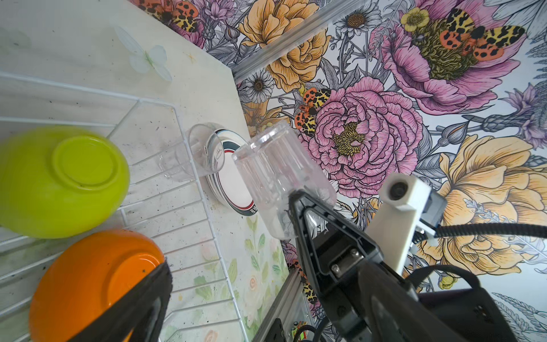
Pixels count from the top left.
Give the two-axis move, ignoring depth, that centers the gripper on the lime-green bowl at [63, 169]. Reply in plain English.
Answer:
Aiming the tool tip at the lime-green bowl at [63, 169] without moving forward requires 7.0 inches left and 0.3 inches up.
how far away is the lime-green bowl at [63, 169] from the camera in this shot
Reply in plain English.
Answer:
The lime-green bowl at [63, 169] has a depth from the camera of 6.7 inches.
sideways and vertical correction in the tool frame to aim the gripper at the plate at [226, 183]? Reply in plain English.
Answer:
To center the plate at [226, 183] on the tool axis, the gripper moves 3.4 inches left and 5.7 inches down.
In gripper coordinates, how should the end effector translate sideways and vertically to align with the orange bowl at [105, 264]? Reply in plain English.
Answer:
To line the gripper up with the orange bowl at [105, 264] in its own frame, it should move 5.9 inches left and 2.9 inches down.
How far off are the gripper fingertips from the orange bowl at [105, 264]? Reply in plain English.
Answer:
The orange bowl at [105, 264] lies roughly 7.0 inches from the fingertips.
